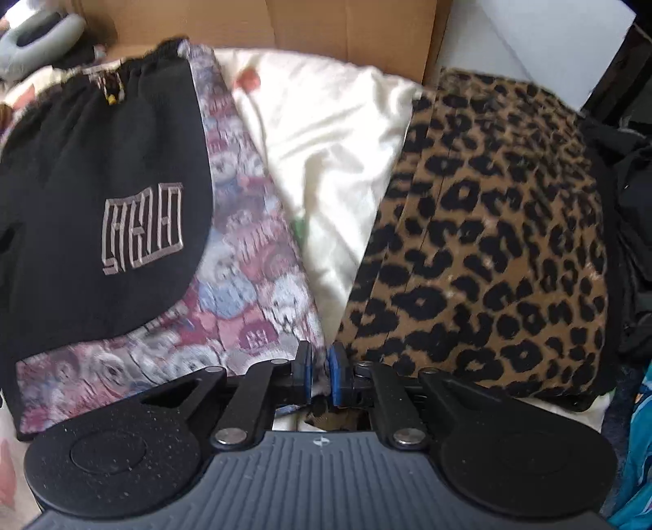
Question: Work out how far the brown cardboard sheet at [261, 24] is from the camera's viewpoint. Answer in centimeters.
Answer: approx. 32.8 cm

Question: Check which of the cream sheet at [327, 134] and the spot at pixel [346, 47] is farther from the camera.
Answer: the spot at pixel [346, 47]

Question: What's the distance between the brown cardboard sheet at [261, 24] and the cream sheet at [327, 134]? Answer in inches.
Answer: approx. 10.4 in

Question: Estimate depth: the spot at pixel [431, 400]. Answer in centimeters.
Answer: approx. 7.5 cm

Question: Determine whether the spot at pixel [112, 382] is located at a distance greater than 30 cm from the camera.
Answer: no

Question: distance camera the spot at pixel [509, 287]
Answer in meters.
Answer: approx. 0.165 m

